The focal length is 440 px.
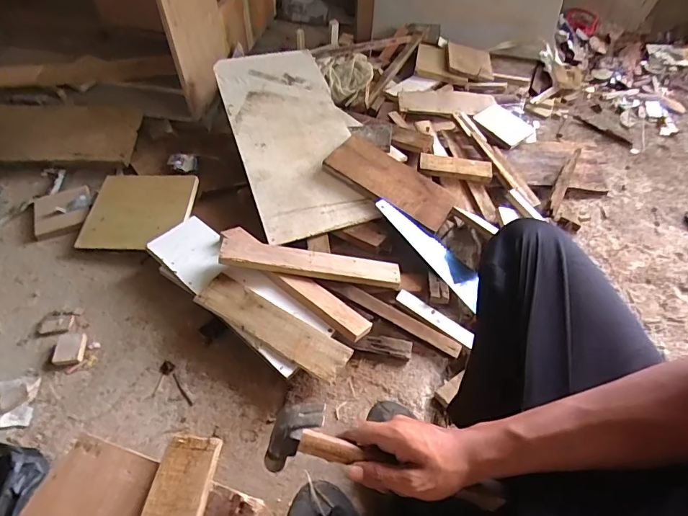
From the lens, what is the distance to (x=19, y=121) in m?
1.148

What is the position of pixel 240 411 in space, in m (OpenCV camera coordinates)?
(-0.170, 0.254, 0.720)

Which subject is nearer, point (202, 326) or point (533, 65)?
point (202, 326)

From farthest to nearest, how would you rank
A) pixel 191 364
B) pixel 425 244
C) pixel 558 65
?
pixel 558 65 → pixel 425 244 → pixel 191 364

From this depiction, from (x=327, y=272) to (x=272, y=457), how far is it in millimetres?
427

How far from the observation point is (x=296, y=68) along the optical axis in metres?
1.123

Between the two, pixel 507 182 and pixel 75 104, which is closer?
pixel 507 182

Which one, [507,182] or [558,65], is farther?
[558,65]

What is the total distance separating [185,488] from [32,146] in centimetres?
106.8

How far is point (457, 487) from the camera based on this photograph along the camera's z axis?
40.1 centimetres

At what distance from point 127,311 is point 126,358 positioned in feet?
0.339

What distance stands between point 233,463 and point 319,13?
1.552 meters

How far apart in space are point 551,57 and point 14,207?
157.9 cm

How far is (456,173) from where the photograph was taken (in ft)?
3.326

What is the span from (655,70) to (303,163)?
1.298 m

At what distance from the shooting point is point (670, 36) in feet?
4.993

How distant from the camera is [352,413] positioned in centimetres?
72.4

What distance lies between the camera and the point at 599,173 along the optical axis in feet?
3.713

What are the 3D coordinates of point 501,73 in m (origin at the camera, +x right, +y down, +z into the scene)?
(0.493, -0.578, 1.368)

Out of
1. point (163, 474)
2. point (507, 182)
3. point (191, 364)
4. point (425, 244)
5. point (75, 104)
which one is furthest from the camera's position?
point (75, 104)

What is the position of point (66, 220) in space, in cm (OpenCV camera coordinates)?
(-61.0, -8.3, 96.0)

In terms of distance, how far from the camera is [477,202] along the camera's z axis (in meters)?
1.010

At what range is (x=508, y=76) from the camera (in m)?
1.343
